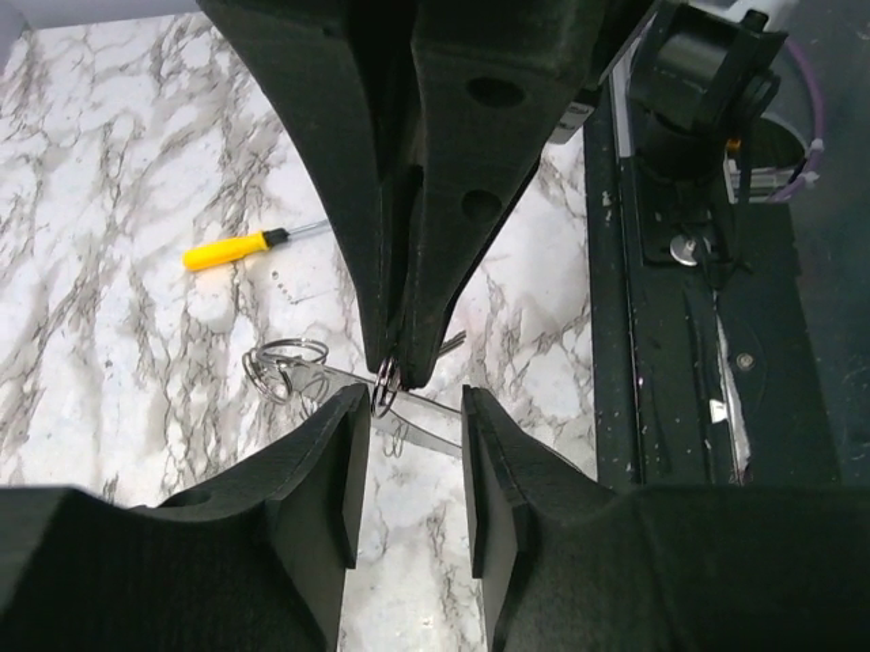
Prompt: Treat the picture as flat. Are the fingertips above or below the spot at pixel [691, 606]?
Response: above

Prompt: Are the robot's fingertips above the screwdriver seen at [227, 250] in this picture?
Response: no

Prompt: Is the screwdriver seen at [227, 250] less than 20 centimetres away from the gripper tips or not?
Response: no

